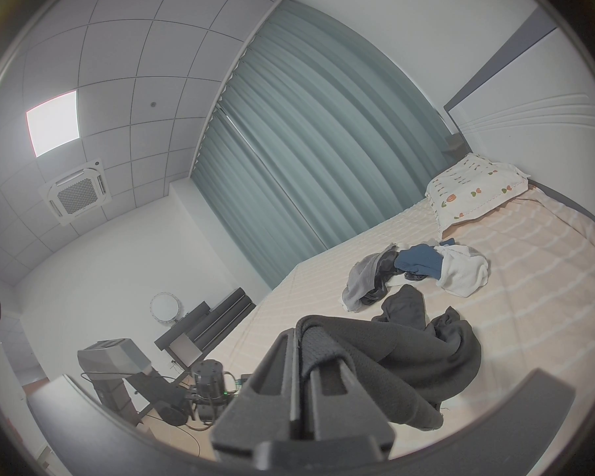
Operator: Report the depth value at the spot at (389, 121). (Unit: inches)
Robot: 45.8 in.
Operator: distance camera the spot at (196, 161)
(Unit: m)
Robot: Roughly 2.716 m from the viewpoint.
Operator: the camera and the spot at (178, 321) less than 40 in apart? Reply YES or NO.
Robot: NO
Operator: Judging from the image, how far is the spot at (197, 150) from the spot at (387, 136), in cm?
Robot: Somewhere around 289.4 cm.
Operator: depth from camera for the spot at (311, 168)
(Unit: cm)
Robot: 172.8 cm.
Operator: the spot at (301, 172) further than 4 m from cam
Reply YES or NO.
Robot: NO
